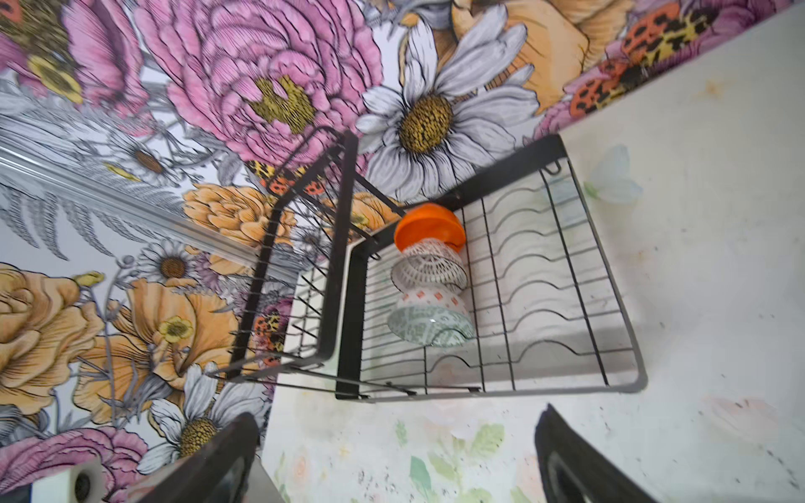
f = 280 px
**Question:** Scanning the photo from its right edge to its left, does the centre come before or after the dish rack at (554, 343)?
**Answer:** after

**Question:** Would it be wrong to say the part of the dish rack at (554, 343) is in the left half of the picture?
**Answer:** yes

